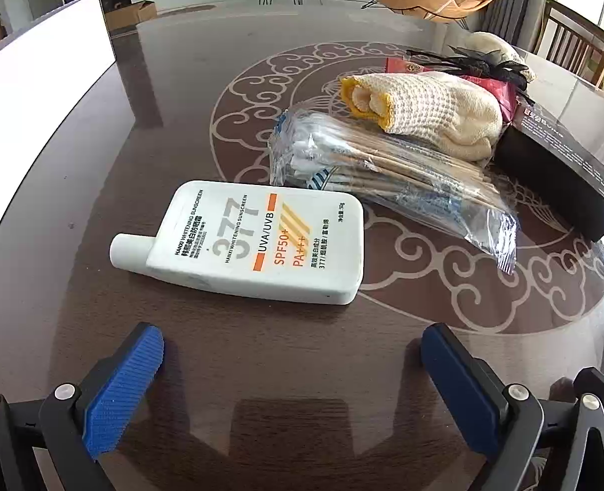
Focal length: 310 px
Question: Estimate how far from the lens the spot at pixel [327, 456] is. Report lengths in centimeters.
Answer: 9.3 cm

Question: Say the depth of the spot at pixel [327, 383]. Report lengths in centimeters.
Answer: 10.9 cm

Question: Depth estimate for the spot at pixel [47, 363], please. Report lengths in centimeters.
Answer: 10.1 cm

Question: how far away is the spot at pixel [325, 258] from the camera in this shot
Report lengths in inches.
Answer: 4.7 in

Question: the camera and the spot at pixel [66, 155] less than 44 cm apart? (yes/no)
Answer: yes

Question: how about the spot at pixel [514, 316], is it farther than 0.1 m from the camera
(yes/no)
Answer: yes

